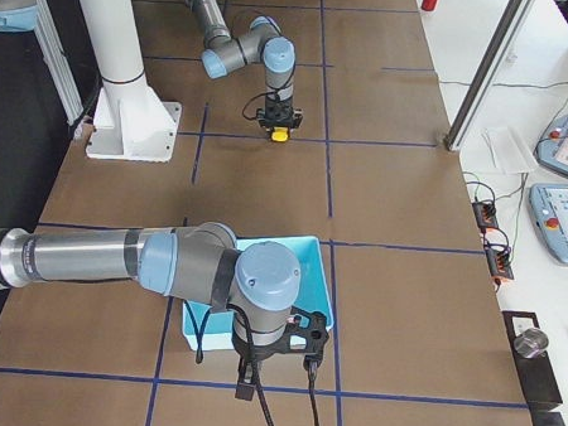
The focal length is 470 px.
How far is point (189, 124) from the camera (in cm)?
151.2
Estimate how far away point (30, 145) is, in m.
1.414
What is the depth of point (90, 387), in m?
1.012
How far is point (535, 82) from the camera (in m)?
1.810
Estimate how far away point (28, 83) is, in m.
1.343
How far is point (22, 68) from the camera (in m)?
1.305
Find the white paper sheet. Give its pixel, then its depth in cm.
(509, 155), 156.4 cm
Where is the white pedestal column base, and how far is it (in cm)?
(130, 120), 137.3 cm
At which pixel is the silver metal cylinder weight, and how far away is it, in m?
(532, 342), 1.091 m
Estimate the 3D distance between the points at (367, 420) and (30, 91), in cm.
127.9
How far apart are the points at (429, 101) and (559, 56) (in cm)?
81.1
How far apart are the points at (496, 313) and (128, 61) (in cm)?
112.9
